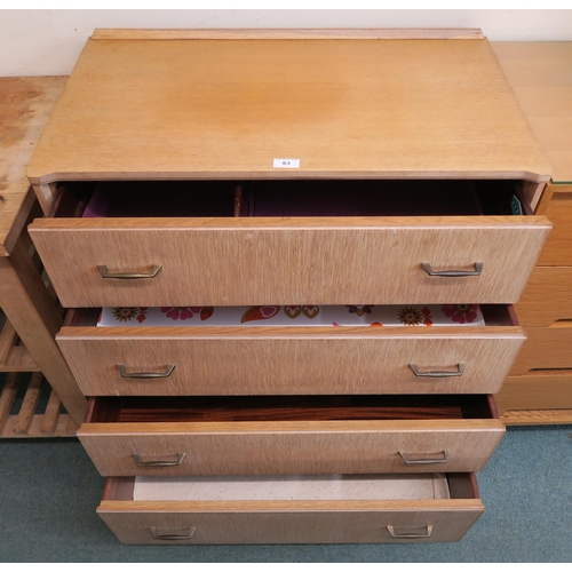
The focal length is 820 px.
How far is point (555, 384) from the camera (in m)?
1.678
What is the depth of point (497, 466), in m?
1.740
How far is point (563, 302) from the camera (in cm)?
148.0
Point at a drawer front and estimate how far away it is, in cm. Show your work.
Position in the image: (287, 257)
Edges: (45, 262), (539, 253)
Apparent size = sqrt((539 - 45)^2 + (262 - 253)^2) = 494 px
Actual size ≈ 73.7 cm
Distance from the camera = focal length * actual size / apparent size = 820 * 73.7 / 494 = 122.3 cm
